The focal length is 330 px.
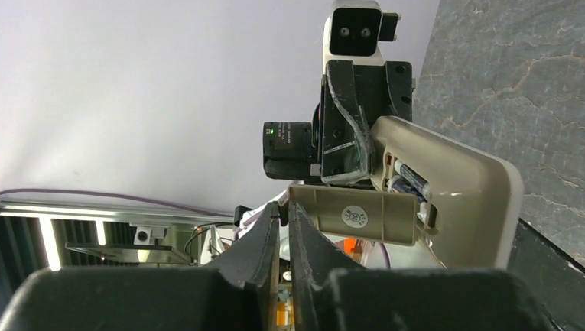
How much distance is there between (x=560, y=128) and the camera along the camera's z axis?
353 mm

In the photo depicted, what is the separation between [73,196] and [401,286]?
921mm

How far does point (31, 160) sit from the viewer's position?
736mm

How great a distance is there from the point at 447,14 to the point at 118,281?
0.685 metres

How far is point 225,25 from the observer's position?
0.651m

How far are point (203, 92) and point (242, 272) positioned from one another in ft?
2.225

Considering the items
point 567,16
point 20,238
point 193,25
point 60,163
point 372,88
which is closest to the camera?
point 372,88

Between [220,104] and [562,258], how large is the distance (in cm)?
61.6

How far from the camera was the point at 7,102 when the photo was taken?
682 millimetres

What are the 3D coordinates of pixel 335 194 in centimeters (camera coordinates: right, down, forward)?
(1.8, 1.3, 14.3)

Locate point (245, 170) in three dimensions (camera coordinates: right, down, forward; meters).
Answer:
(-0.113, 0.013, 0.783)

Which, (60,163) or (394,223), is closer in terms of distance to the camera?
(394,223)

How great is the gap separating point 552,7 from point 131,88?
0.704m

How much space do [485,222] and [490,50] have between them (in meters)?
0.463

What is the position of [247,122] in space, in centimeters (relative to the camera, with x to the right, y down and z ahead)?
(-10.1, -9.5, 73.5)

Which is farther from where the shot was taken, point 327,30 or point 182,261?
point 182,261

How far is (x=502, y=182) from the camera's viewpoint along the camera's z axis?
101 mm

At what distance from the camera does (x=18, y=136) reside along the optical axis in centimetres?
71.2

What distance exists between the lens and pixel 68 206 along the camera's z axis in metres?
0.779

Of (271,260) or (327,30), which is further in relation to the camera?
(327,30)

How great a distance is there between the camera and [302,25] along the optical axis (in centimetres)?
66.1

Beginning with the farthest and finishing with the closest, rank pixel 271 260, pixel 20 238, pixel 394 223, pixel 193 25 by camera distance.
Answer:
pixel 20 238, pixel 193 25, pixel 394 223, pixel 271 260

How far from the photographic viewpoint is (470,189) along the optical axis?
0.108 meters
